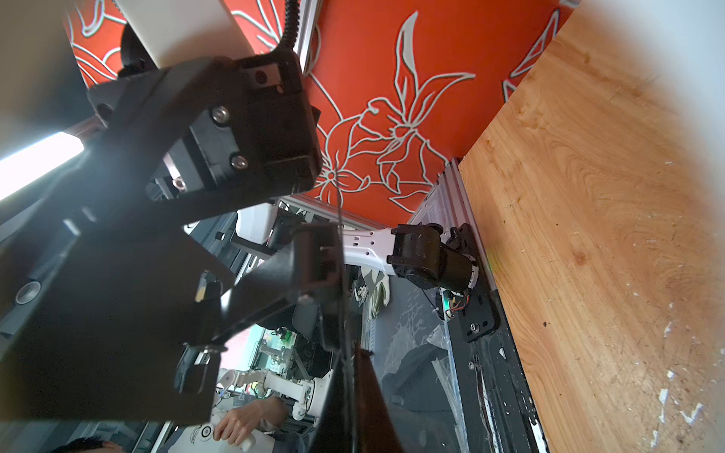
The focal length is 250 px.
Question: Can you tell me whether the surface at (x=322, y=423) or the surface at (x=610, y=408) is closer to the camera?
Answer: the surface at (x=322, y=423)

Question: Which object, the surface at (x=477, y=193) or the surface at (x=557, y=422), has more distance to the camera?
Answer: the surface at (x=477, y=193)

Question: Is the surface at (x=465, y=348) more remote from the camera than the surface at (x=480, y=39)? (Y/N)
Answer: N

Question: Is the surface at (x=408, y=334) less than 0.3 m out from the lens? (Y/N)
Answer: N

Question: distance from the surface at (x=408, y=334) to the surface at (x=610, y=408), in metres?
Answer: ~0.385 m

Question: What is the distance between the surface at (x=465, y=348) and the surface at (x=322, y=423), measured point to point, in metres?
Answer: ~0.405 m

